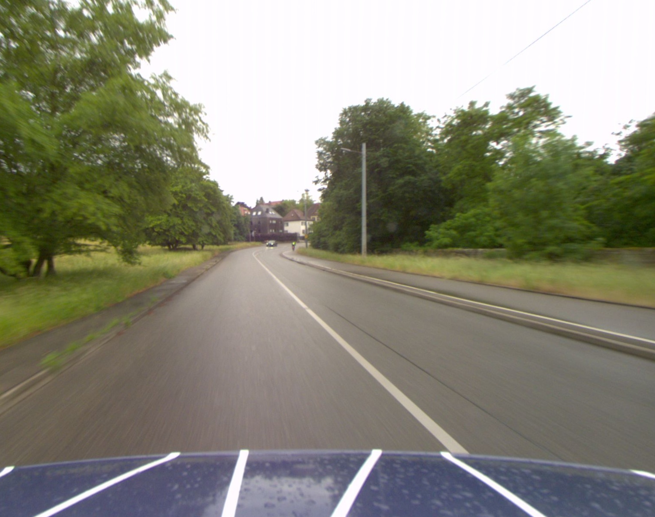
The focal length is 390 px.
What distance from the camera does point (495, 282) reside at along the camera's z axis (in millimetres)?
14753

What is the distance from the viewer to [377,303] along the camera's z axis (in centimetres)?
1180

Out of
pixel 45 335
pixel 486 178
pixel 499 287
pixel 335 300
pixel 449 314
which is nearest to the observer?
pixel 45 335

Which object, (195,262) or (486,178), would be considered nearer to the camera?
(195,262)

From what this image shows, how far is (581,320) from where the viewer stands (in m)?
8.97

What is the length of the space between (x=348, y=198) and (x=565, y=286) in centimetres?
2370

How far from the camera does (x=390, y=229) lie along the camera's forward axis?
1758 inches

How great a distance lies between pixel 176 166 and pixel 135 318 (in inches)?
281

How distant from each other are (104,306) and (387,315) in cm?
732

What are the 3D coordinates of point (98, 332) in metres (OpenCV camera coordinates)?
(-4.40, 1.42, 6.78)

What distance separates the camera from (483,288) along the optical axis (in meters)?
14.2

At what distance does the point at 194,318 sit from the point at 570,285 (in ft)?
33.3

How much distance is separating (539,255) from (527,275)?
188 inches

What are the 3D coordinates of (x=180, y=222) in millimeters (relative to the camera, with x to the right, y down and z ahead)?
(-16289, -3955, 40655)

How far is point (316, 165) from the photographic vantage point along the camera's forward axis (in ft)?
128

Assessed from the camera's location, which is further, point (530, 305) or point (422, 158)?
point (422, 158)

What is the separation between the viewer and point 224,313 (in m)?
9.74

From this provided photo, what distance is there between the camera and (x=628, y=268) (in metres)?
14.5

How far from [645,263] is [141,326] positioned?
52.8 ft

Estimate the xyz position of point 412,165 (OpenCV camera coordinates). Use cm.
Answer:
(657, -781, 3523)

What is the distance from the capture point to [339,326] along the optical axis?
837 cm

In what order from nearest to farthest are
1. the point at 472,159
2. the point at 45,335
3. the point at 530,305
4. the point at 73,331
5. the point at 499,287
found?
the point at 45,335, the point at 73,331, the point at 530,305, the point at 499,287, the point at 472,159

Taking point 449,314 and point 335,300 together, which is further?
point 335,300
